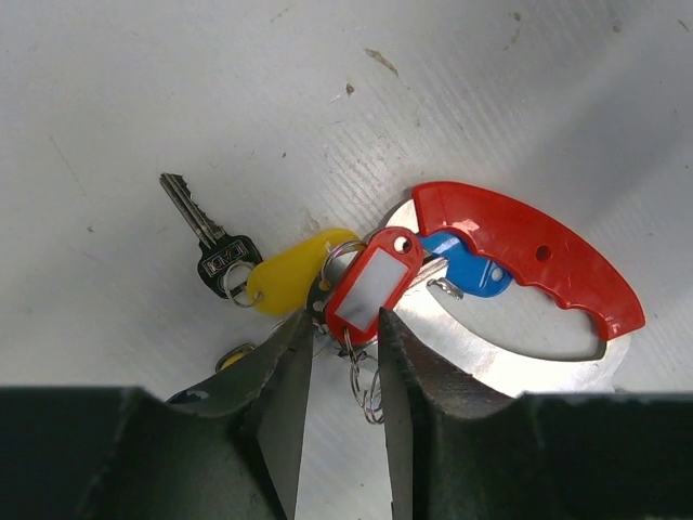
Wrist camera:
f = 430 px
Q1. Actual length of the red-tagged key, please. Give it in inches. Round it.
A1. 2

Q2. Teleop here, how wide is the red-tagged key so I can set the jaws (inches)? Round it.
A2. 1

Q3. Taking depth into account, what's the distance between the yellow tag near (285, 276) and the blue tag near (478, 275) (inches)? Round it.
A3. 3

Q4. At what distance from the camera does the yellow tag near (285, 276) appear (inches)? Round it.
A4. 6

